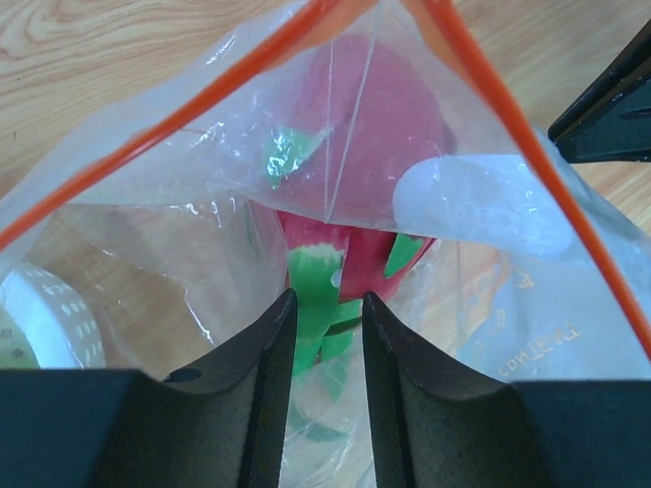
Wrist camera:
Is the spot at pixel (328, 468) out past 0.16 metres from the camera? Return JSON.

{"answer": true}

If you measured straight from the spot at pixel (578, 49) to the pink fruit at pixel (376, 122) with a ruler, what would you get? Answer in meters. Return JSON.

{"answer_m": 0.173}

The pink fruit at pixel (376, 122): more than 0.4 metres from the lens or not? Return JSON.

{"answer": false}

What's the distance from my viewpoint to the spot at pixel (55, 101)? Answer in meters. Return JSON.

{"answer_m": 0.210}

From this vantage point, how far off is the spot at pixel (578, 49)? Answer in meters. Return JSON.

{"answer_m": 0.251}

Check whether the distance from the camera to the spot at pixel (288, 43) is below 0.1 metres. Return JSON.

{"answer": false}

